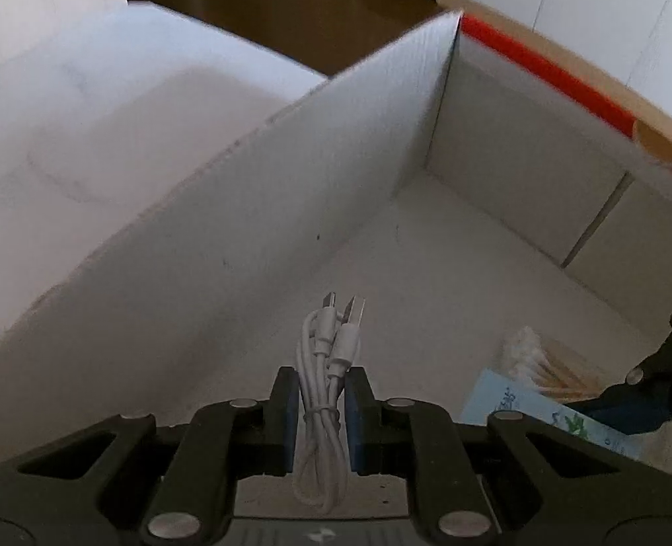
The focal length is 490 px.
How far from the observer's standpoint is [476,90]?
214 millimetres

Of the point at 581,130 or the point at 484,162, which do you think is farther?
the point at 484,162

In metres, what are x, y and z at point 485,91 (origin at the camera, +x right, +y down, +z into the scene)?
(0.069, -0.083, 0.210)

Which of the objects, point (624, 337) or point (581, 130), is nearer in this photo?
point (581, 130)

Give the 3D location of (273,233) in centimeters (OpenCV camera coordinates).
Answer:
(-2.4, -1.5, 18.8)

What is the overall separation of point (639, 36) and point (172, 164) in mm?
1615

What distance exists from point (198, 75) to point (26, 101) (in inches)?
5.46

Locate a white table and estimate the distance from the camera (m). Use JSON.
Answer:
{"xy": [15, 165], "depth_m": 0.273}

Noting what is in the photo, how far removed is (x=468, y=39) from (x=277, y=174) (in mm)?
110

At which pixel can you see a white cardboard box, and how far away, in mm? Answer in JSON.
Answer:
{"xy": [298, 190], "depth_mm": 185}

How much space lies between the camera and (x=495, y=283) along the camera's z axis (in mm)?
242

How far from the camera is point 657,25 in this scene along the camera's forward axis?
1.18m

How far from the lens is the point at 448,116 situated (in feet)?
0.78

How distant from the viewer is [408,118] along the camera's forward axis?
0.22 m

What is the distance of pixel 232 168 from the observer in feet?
0.48

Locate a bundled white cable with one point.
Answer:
[325,389]

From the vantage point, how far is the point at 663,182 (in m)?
0.17

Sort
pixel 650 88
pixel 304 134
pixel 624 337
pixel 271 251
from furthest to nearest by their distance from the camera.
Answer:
1. pixel 650 88
2. pixel 624 337
3. pixel 271 251
4. pixel 304 134

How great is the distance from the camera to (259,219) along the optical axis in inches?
6.86

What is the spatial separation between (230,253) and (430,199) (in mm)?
133
